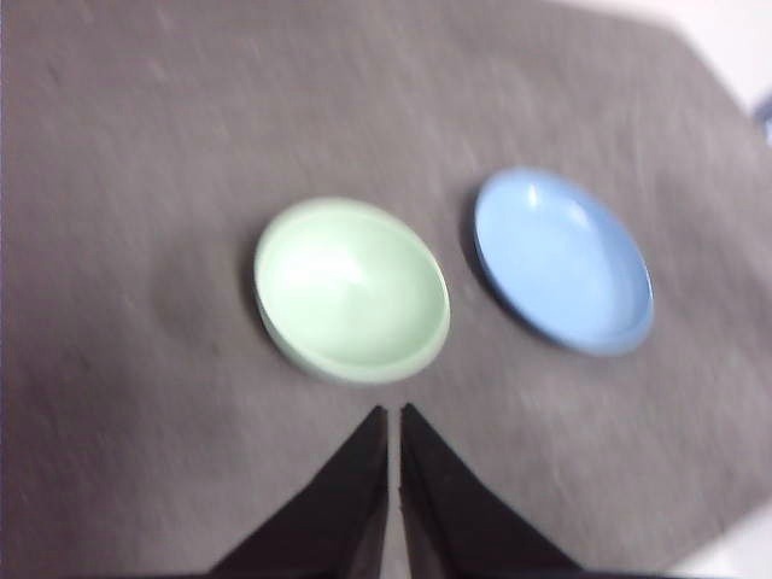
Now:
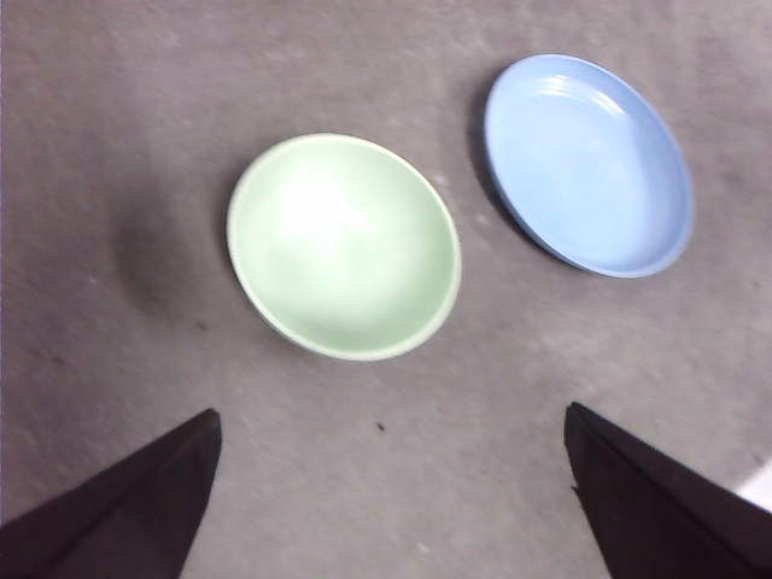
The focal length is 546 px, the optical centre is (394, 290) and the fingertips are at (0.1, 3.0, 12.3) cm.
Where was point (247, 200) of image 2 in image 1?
[273, 250]
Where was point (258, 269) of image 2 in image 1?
[276, 302]
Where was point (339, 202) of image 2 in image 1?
[349, 262]
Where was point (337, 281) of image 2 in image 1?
[342, 320]
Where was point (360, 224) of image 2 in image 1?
[365, 281]
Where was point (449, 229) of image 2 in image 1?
[441, 286]
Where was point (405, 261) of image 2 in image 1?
[402, 312]
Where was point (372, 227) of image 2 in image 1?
[375, 284]
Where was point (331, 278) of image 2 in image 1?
[336, 320]
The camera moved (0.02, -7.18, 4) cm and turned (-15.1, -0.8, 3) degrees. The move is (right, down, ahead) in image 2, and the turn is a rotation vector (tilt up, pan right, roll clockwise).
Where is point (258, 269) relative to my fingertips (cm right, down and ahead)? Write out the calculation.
Match in image 1: (276, 302)
Lens distortion: small
Without the rotation = (276, 302) rotated by (15.1, 0.8, -3) degrees = (278, 162)
Shift in y = 162 - 269 = -107 px
Pixels from centre = 162 - 290 = -128 px
Depth = (focal length × move down - pixels from centre × move ahead) / shift = (546 × (-7.18) - (-128) × 4) / (-107) = (-3920.28 - (-512)) / (-107) = -3408.28 / (-107) = 31.9 cm
Right of the camera = (x - centre x) × depth / focal length = (258 - 394) × 31.9 / 546 = -7.9 cm
Down from the camera = (y - centre y) × depth / focal length = (269 - 290) × 31.9 / 546 = -1.2 cm
Offset = (right, down, depth) - fingertips = (-7.9, -1.2, 31.9) - (0.1, 3.0, 12.3) = (-8.0, -4.2, 19.6) cm
Is that point where the fingertips would close? no
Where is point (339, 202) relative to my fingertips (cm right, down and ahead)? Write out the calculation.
Match in image 1: (349, 262)
Lens distortion: small
Without the rotation = (349, 262) rotated by (15.1, 0.8, -3) degrees = (349, 115)
Shift in y = 115 - 202 = -87 px
Pixels from centre = 115 - 290 = -175 px
Depth = (focal length × move down - pixels from centre × move ahead) / shift = (546 × (-7.18) - (-175) × 4) / (-87) = (-3920.28 - (-700)) / (-87) = -3220.28 / (-87) = 37.0 cm
Right of the camera = (x - centre x) × depth / focal length = (339 - 394) × 37.0 / 546 = -3.7 cm
Down from the camera = (y - centre y) × depth / focal length = (202 - 290) × 37.0 / 546 = -6.0 cm
Offset = (right, down, depth) - fingertips = (-3.7, -6.0, 37.0) - (0.1, 3.0, 12.3) = (-3.8, -9.0, 24.7) cm
Is that point where the fingertips would close? no
